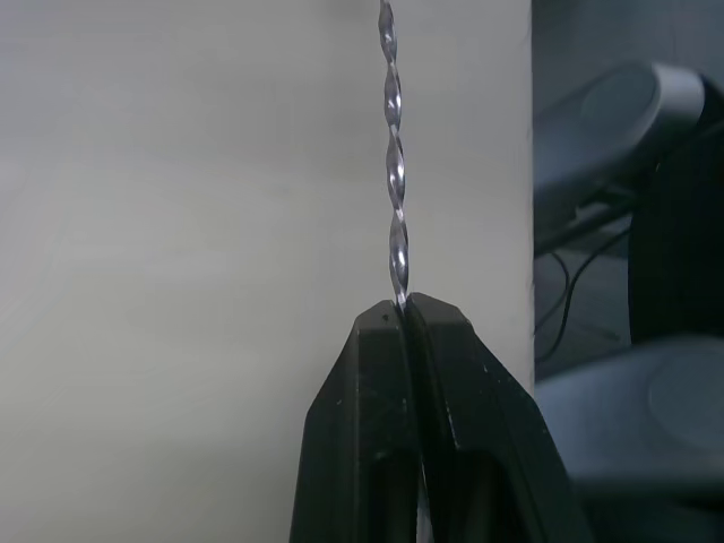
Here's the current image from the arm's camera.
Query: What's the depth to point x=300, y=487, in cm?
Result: Somewhere near 5.8 centimetres.
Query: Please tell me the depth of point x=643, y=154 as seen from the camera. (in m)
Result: Around 0.341 metres.
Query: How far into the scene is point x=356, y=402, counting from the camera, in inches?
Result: 2.5 inches.
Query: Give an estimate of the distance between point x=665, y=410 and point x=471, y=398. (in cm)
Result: I'd say 25.6 centimetres.
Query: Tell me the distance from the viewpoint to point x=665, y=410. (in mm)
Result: Roughly 253 millimetres from the viewpoint.
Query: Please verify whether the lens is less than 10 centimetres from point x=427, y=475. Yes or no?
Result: Yes.
